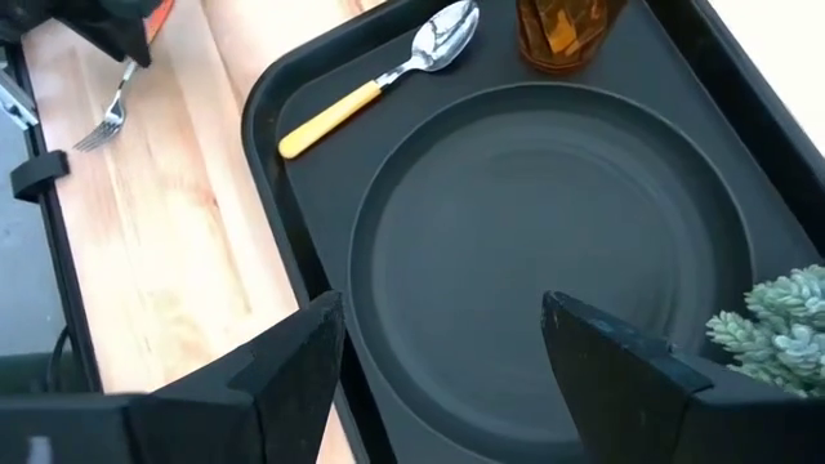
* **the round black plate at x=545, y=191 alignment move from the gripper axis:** 87 mm to the right, 20 mm down
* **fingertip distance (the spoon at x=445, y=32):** 287 mm
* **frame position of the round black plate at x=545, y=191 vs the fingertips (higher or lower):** higher
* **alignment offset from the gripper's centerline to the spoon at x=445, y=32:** 17 mm to the right, 90 mm up
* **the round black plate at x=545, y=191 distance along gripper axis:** 198 mm
